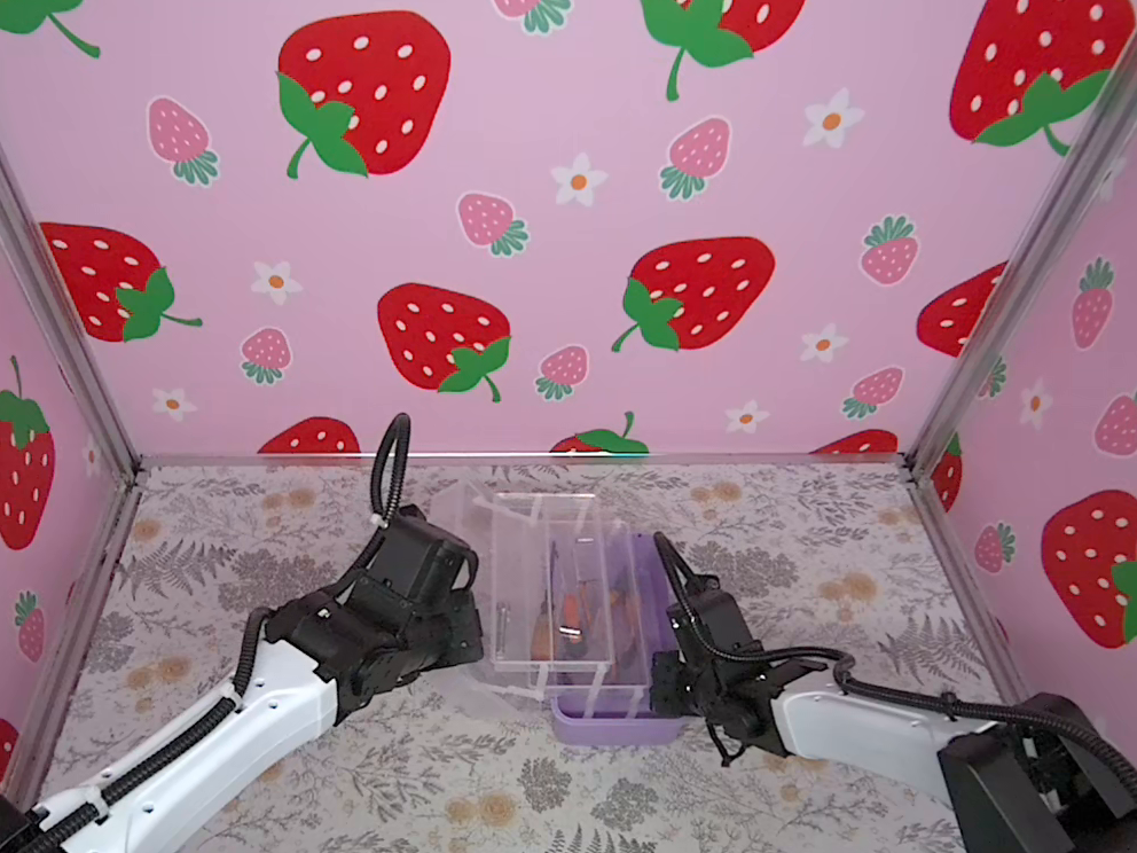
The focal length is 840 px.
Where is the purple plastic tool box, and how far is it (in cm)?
(606, 580), 91.2 cm
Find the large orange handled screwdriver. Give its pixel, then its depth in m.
(573, 643), 0.912 m
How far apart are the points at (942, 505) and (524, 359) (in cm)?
66.5
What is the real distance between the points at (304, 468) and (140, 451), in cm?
26.3
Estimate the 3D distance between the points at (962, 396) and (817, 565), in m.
0.319
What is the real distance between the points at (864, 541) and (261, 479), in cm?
85.6
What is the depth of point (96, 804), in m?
0.439
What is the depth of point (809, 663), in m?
0.706
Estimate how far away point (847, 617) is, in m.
1.071
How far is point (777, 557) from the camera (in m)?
1.128
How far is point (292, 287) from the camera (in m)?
1.066
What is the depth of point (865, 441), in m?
1.269
